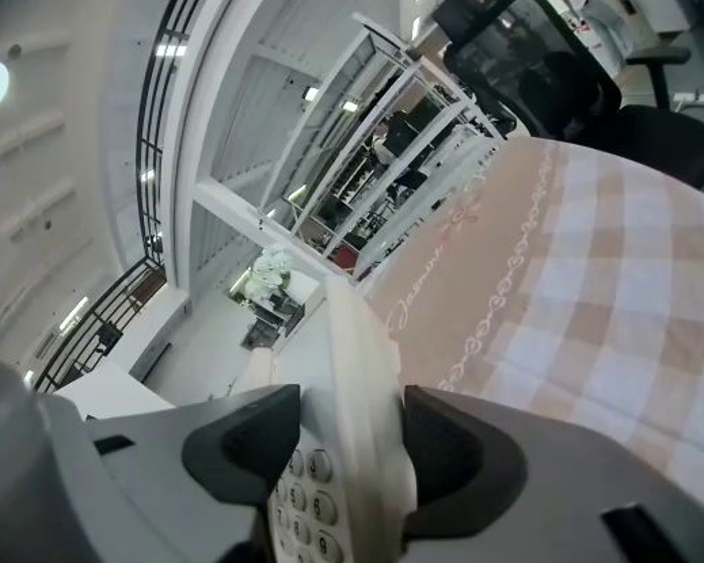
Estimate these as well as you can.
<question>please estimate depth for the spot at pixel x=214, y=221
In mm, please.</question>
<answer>3231</answer>
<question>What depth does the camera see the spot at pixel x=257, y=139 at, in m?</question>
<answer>2.645</answer>
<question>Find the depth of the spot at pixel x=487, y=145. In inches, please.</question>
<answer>48.7</answer>
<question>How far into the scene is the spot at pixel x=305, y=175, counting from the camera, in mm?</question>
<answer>5589</answer>
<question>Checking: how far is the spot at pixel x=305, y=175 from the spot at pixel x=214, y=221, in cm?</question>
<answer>330.8</answer>
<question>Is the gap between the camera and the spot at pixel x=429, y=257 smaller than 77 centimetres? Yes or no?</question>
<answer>yes</answer>
